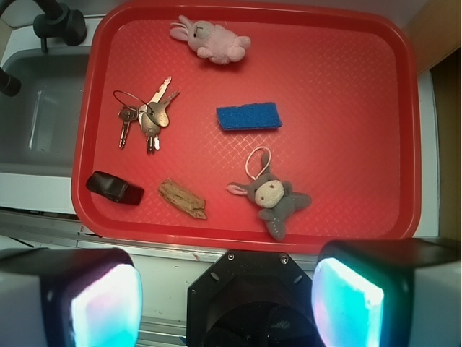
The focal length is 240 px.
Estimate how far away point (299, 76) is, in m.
0.291
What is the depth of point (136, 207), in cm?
28.7
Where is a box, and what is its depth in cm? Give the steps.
Location: (114, 188)
Endpoints: (89, 177), (140, 200)
Apparent span = sqrt((140 - 89)**2 + (200 - 177)**2) = 56 px
Real span ~ 6.1 cm
Distance from the camera = focal length * real span / apparent span = 240 * 6.1 / 56 = 26.1 cm
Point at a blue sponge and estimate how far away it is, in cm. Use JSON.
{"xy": [249, 116], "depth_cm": 27.0}
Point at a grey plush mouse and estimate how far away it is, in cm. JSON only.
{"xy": [272, 198], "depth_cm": 24.1}
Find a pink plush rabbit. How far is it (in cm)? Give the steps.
Location: (211, 39)
Endpoints: (201, 58), (215, 23)
Apparent span = sqrt((215 - 201)**2 + (58 - 23)**2) = 38 px
Real span ~ 4.3 cm
Distance from the camera = focal length * real span / apparent span = 240 * 4.3 / 38 = 27.2 cm
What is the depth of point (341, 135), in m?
0.282
